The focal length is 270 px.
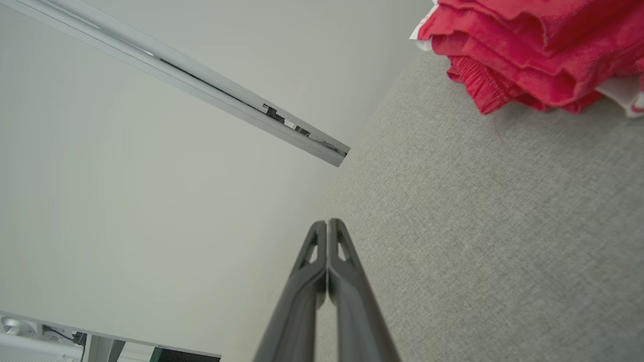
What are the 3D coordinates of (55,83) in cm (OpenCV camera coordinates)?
(-54.1, -19.8, 52.1)

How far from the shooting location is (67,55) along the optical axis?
19.71 inches

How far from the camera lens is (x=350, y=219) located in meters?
0.30

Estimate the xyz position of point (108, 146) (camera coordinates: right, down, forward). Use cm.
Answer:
(-48.7, -7.9, 60.0)

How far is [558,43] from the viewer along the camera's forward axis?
0.366ft

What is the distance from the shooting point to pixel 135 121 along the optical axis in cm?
58.3

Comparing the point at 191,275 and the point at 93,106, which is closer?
the point at 93,106

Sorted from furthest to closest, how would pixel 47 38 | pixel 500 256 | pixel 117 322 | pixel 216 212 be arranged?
pixel 117 322
pixel 216 212
pixel 47 38
pixel 500 256

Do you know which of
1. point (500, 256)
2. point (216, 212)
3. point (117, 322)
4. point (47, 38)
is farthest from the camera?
point (117, 322)

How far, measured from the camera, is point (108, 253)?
0.75 metres

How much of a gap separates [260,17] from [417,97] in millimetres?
401

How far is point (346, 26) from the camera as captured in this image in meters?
0.55

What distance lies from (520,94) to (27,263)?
1.13 metres

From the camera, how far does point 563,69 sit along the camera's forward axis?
0.11m

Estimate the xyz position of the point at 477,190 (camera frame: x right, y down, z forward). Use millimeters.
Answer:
(102, 7, 175)

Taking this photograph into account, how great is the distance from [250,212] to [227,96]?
315 millimetres

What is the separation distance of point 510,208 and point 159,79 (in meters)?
0.64

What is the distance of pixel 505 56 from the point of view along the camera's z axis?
0.14 m

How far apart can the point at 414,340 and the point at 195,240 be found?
0.73 metres

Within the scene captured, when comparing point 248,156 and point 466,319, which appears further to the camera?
point 248,156

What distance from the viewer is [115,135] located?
592 mm

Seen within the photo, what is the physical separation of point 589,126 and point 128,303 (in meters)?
1.13

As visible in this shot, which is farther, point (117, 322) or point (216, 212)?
point (117, 322)
